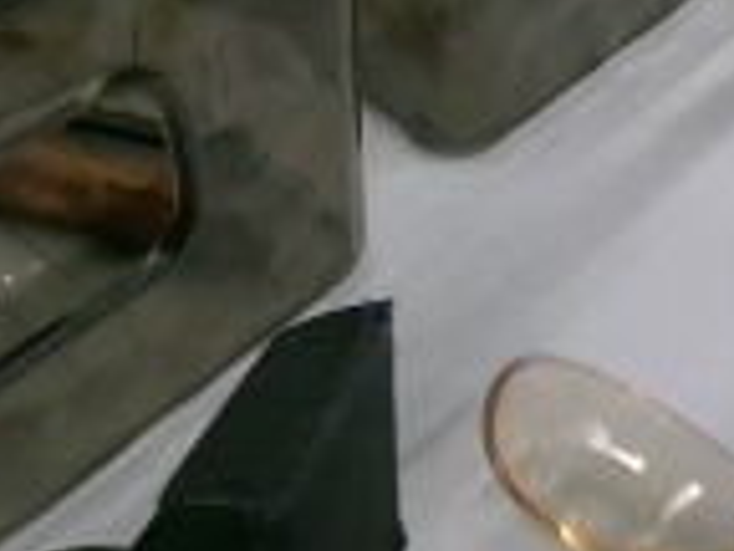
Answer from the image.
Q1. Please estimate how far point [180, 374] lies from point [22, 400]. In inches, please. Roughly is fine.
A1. ~1 in

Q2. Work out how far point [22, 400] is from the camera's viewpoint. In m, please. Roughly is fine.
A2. ~0.14 m

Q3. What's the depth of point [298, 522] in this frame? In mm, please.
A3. ~73 mm

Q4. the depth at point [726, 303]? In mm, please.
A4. ~181 mm

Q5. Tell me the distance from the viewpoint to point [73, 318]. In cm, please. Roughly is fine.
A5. ~14 cm

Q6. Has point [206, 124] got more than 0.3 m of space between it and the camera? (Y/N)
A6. N

